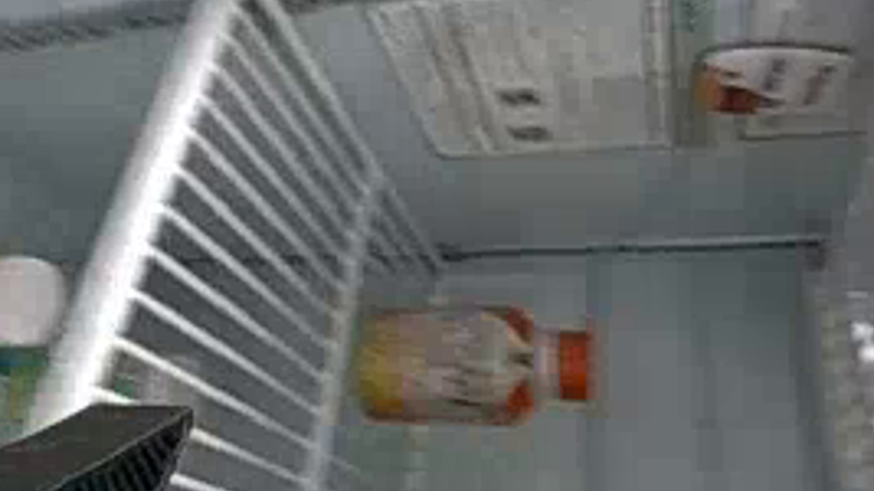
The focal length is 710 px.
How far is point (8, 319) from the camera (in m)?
0.306
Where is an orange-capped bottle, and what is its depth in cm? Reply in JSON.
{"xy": [459, 364], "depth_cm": 37.3}
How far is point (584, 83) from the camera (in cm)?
37.4
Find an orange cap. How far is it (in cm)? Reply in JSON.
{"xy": [574, 338], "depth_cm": 37.8}
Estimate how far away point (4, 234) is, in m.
0.544
